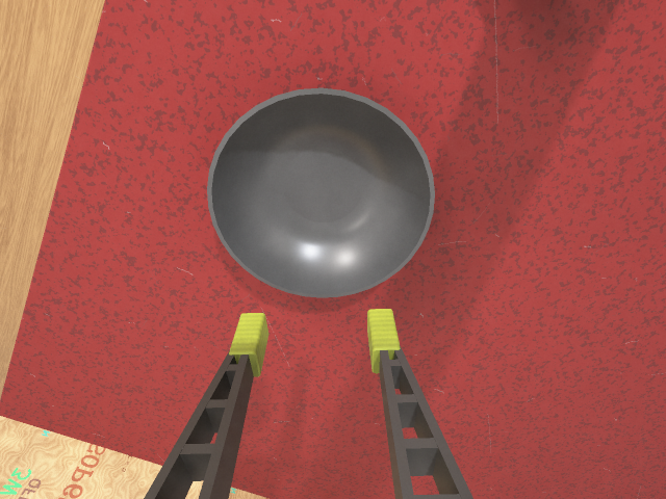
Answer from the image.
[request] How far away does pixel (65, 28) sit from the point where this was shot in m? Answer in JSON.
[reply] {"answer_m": 0.978}
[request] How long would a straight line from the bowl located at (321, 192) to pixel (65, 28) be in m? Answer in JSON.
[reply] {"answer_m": 1.140}
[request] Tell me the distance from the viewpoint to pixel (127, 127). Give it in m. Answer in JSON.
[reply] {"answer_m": 0.259}
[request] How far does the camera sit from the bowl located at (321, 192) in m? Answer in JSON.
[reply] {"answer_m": 0.280}
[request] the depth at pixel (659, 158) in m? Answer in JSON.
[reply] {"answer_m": 0.269}
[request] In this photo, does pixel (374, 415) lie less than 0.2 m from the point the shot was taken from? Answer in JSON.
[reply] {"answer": false}
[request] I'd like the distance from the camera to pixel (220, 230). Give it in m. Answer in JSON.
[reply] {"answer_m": 0.252}
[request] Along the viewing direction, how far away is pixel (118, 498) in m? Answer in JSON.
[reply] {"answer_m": 0.481}
